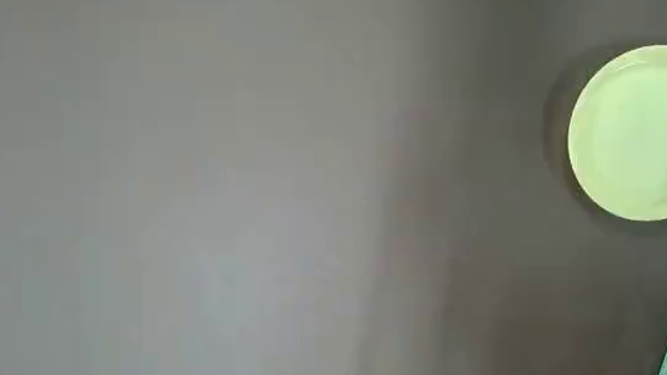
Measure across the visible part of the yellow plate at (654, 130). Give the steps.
True span: about 18.7 cm
Edges: (654, 45), (654, 220)
Span in pixels = 220 - 45 = 175 px
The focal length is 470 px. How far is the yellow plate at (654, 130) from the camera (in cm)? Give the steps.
Depth = focal length * true span / span in pixels = 470 * 18.7 / 175 = 50.2 cm
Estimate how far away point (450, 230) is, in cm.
53.9
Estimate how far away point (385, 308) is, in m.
0.552
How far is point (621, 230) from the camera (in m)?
0.539
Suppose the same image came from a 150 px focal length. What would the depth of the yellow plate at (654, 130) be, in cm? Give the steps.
Depth = focal length * true span / span in pixels = 150 * 18.7 / 175 = 16.0 cm
